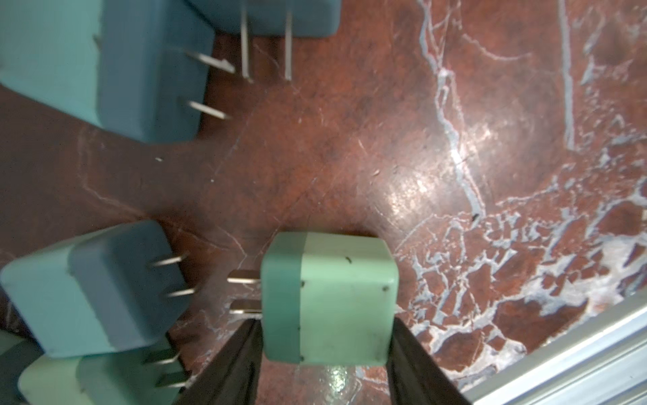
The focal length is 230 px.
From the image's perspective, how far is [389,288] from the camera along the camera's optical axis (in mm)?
72

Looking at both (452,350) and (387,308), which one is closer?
(387,308)

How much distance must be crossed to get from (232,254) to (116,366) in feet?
0.189

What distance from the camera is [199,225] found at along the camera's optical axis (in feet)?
0.322

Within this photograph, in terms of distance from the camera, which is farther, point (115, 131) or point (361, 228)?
point (361, 228)

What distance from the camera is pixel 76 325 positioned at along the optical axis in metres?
0.081

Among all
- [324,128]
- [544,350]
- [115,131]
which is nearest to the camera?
[115,131]

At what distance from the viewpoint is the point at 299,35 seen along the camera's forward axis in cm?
7.5

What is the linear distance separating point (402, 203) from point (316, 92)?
53mm

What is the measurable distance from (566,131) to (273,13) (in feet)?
0.356

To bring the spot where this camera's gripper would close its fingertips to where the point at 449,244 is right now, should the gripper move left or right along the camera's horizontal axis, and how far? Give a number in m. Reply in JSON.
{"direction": "right", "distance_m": 0.054}

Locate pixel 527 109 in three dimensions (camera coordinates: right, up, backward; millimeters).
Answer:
(75, 31, -82)

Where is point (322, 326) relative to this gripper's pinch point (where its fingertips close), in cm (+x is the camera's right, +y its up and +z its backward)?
(0.0, 1.2, 2.1)

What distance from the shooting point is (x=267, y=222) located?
9.7 centimetres

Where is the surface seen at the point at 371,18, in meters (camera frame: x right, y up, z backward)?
(0.017, 0.058, -0.077)

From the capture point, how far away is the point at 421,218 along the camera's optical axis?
9.4 cm

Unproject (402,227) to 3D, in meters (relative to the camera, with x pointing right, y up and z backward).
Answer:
(0.034, -0.010, -0.095)

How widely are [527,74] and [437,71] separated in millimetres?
31

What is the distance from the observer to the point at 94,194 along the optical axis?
0.315 ft

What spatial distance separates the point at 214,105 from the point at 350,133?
0.052m

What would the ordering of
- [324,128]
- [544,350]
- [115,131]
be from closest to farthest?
1. [115,131]
2. [324,128]
3. [544,350]

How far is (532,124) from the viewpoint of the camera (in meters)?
0.084

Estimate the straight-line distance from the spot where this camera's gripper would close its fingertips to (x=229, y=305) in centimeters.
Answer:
4.6

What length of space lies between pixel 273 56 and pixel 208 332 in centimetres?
12.0

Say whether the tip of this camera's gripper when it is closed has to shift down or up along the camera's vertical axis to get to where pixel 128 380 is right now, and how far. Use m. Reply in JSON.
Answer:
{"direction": "down", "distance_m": 0.017}

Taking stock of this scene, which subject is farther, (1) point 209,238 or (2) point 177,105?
(1) point 209,238

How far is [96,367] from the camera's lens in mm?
87
